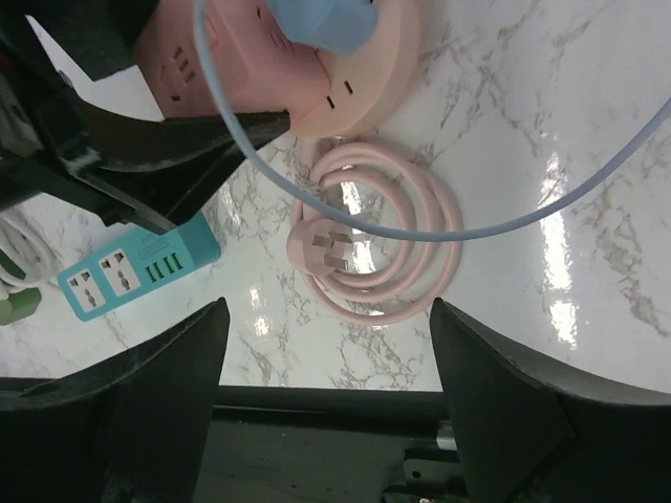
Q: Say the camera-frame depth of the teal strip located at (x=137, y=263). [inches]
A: Approx. 12.4 in
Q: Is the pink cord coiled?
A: Yes, the pink cord is wound into loops.
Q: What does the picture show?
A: A black gripper reaches over a pale marbled surface holding a pink device with outlets and a coiled cord, a teal power strip, and a blue-grey cable.
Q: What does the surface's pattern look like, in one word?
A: Marble
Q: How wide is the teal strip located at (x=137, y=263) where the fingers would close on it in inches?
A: Approx. 1.9 in
